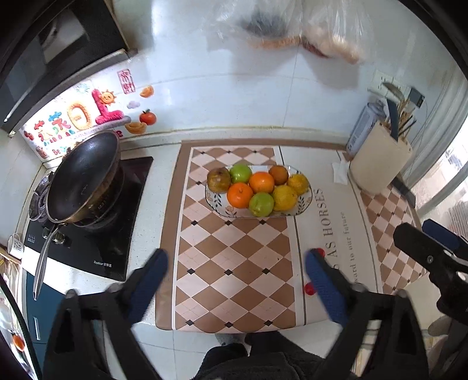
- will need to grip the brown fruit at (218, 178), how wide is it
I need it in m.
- Around 0.054 m
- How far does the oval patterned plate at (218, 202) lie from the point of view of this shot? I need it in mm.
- Around 441 mm
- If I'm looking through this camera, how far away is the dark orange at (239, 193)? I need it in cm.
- Around 40.2 cm
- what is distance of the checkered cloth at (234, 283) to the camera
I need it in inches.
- Around 13.9 in
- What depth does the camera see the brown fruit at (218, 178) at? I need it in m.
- Around 0.402 m
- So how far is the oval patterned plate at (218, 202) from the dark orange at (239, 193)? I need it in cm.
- Around 6.8 cm
